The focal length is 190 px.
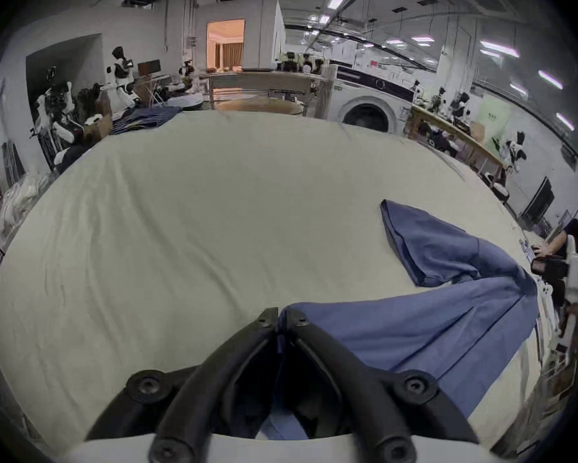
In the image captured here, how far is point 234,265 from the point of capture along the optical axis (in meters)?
0.206

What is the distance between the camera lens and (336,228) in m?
0.267

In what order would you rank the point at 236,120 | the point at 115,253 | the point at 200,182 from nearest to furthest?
the point at 115,253 → the point at 200,182 → the point at 236,120

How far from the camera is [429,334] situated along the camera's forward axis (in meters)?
0.144

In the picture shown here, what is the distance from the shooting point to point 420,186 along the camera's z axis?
41.1 cm

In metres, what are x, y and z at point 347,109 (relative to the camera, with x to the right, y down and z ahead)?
(0.390, -0.790, 1.015)

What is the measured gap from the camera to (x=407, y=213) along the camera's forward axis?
0.968 ft

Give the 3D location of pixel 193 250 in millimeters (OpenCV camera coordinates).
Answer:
(-118, 24, 209)

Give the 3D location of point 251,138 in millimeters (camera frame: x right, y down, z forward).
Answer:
(-98, -247, 451)

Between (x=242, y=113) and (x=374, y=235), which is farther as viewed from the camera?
(x=242, y=113)

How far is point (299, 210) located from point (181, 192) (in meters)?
0.196

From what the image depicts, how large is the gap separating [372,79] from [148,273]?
137.4 cm

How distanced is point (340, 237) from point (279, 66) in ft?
8.567

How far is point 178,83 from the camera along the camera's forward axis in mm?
2169

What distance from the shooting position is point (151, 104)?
2569 millimetres

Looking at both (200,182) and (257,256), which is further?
(200,182)

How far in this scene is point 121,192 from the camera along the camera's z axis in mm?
255

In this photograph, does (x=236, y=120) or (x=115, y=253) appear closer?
(x=115, y=253)

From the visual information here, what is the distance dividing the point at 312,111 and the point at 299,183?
128.4 centimetres

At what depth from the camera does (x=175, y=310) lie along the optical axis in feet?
0.522

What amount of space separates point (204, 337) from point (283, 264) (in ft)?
0.388

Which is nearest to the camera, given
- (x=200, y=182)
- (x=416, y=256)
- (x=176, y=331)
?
(x=176, y=331)

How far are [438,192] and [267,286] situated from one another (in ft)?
1.701
